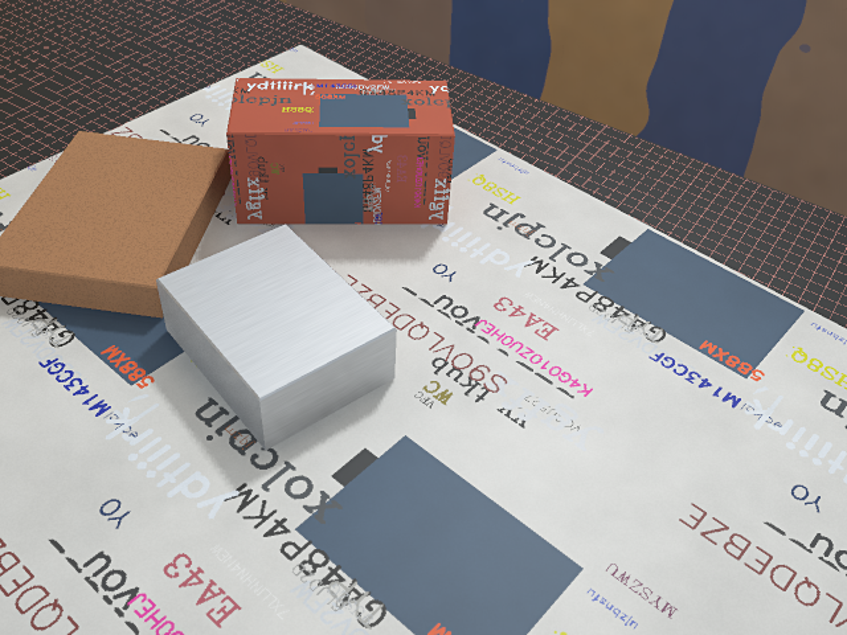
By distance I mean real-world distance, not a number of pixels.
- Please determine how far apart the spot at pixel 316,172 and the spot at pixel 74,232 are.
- 0.12 m.
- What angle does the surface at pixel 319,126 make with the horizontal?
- 1 degree.
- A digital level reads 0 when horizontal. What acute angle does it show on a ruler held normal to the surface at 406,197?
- 0 degrees.
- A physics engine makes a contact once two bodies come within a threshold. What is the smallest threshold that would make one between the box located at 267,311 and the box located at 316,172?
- 0.04 m.
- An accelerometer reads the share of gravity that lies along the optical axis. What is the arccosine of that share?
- 45 degrees.
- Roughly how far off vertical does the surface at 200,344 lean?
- 0 degrees.
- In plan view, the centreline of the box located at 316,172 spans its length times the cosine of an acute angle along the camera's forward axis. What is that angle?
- 84 degrees.
